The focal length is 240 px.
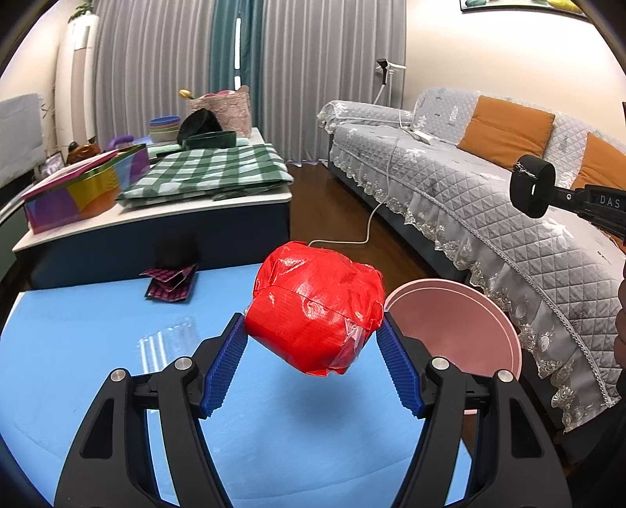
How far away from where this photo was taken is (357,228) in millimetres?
1091

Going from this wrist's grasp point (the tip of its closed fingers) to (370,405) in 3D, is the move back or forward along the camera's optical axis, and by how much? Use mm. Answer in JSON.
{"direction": "forward", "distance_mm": 54}

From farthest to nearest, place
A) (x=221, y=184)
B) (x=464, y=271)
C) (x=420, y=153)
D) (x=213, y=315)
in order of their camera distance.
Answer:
(x=420, y=153), (x=464, y=271), (x=221, y=184), (x=213, y=315)

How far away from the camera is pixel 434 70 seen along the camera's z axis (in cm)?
134.5

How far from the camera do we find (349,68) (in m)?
1.670

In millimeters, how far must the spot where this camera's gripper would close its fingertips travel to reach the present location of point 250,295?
183

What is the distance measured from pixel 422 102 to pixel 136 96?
2343mm

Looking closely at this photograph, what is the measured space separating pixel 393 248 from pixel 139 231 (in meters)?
0.899

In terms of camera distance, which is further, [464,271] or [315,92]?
[315,92]

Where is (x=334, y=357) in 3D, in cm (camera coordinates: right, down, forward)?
(0.9, 4.5, 9.8)

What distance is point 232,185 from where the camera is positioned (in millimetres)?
292

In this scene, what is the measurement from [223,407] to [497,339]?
0.417 m

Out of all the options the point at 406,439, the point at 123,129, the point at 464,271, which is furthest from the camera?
the point at 123,129

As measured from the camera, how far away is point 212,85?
1.455 meters

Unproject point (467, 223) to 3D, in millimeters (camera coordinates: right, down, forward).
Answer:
(433, -88, 575)

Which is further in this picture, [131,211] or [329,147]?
[329,147]

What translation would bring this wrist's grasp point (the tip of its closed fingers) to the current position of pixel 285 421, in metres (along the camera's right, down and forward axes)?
(-0.024, 0.109, 0.039)

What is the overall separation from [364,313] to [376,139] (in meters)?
1.086

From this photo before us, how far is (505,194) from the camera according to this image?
0.447m

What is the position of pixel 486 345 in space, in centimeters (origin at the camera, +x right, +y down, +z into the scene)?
(31.0, 16.2, 32.8)

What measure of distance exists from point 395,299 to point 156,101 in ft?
7.315

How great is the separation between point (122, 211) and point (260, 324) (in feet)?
1.051

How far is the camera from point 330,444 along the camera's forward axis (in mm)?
154

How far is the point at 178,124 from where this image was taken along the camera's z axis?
0.632m

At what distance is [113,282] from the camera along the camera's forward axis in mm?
285

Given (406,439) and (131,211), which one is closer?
(406,439)

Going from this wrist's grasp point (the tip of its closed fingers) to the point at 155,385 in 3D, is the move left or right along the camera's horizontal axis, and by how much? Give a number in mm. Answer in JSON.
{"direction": "left", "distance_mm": 55}
